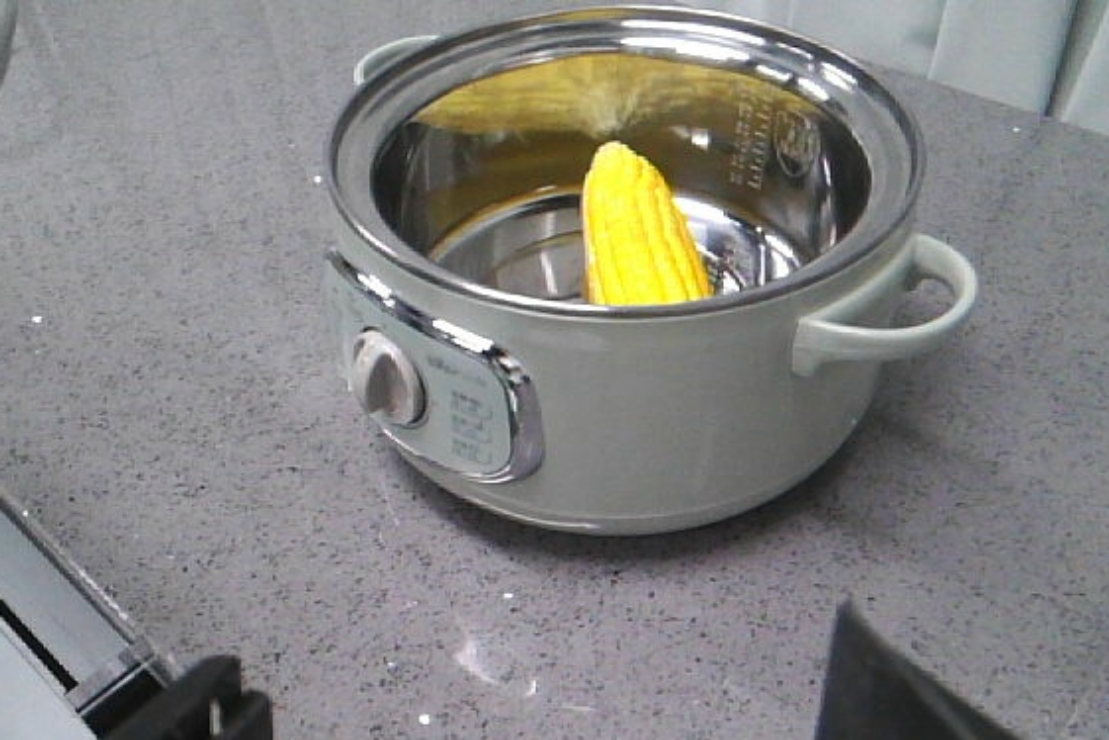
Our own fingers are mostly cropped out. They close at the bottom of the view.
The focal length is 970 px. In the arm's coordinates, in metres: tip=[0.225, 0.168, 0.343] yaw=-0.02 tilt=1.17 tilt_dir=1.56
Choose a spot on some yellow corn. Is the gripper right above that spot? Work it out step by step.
Yellow corn: pixel (643, 224)
Where the gripper would land: below the picture
Offset right in the picture ≈ 0.049 m
Offset up in the picture ≈ 0.316 m
Picture right, in the arm's axes = (cos(yaw), sin(yaw)) = (cos(-0.02), sin(-0.02)) = (1.000, -0.020)
Picture up, in the arm's axes = (-sin(yaw), cos(yaw)) = (0.020, 1.000)
Move = offset right * picture right + offset up * picture up = 0.049 * (1.000, -0.020) + 0.316 * (0.020, 1.000) = (0.055, 0.315) m
Target = tip + move = (0.225, 0.168) + (0.055, 0.315) = (0.280, 0.483) m
Length of the move = sqrt(0.055^2 + 0.315^2) = 0.320 m
Lined up (within 0.02 m)? 0.320 >= 0.02, so no
